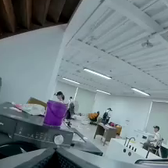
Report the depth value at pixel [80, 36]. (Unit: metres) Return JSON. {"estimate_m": 2.75}
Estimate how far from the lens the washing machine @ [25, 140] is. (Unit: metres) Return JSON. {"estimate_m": 0.61}
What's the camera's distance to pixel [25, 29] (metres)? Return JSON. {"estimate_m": 1.83}
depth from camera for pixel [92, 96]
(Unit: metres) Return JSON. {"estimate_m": 6.65}
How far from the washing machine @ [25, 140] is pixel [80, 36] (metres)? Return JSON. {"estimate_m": 2.62}
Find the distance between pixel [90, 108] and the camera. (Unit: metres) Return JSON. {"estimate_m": 6.53}
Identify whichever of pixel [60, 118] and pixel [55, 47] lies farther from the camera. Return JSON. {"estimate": "pixel [55, 47]"}
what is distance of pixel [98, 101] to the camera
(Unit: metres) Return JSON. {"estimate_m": 6.90}
